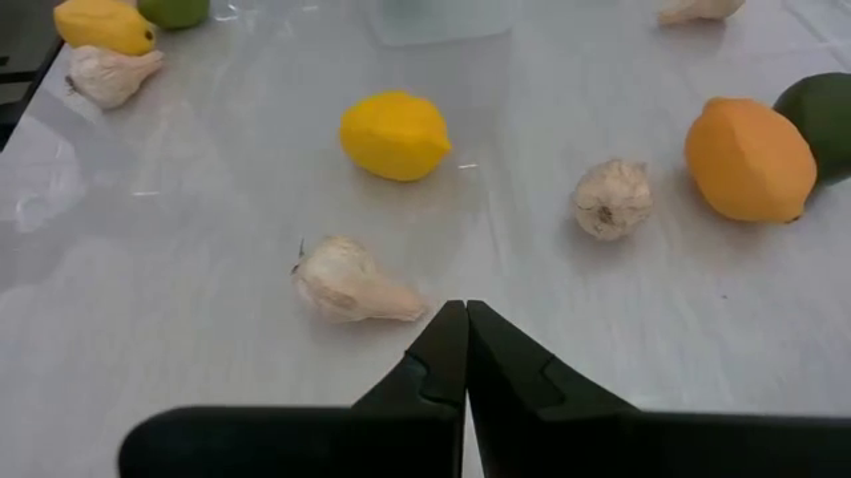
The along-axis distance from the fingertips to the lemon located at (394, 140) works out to 149 millimetres.
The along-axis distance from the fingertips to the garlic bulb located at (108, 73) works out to 227 millimetres.
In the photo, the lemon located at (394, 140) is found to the left of the gripper.
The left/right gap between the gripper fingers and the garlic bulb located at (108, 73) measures 236 millimetres to the left.
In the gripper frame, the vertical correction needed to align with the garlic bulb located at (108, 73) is 61 millimetres up.
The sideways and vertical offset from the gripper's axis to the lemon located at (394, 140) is 30 millimetres to the left and 24 millimetres up.
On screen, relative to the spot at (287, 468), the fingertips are higher.
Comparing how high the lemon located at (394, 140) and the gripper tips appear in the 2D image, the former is higher.
